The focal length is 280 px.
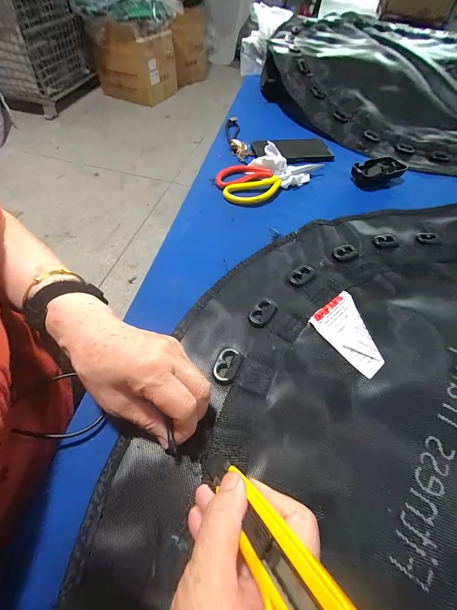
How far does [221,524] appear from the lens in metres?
0.160

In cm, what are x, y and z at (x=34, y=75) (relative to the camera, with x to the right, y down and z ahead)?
(-141.9, -168.2, 201.5)

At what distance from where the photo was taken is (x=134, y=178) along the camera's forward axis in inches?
71.73

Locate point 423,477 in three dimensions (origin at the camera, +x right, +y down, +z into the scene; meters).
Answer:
(0.174, 0.154, 0.245)

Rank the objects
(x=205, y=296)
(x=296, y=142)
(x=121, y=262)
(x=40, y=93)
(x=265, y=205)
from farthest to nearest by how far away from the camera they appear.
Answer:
1. (x=40, y=93)
2. (x=121, y=262)
3. (x=296, y=142)
4. (x=265, y=205)
5. (x=205, y=296)

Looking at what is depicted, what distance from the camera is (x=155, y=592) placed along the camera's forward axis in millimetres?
197

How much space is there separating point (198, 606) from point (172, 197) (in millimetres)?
1750

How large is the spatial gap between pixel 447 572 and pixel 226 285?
0.324m

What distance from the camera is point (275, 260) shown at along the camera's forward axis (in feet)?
1.283

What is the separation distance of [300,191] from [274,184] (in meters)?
0.055

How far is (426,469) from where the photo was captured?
248mm

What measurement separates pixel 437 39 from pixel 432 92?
1.275 ft

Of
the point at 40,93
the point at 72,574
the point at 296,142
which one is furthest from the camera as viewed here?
the point at 40,93

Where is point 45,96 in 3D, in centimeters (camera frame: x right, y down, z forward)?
(-140.6, -160.1, 211.1)

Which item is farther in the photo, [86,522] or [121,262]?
[121,262]

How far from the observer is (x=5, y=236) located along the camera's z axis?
0.286m

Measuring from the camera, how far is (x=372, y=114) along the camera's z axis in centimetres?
66.9

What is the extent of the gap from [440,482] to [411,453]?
2.8 cm

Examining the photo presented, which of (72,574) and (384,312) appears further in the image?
(384,312)

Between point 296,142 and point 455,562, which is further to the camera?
point 296,142

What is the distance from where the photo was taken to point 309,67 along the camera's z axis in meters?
0.687

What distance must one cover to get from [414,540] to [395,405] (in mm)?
108

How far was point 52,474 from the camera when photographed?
0.791ft
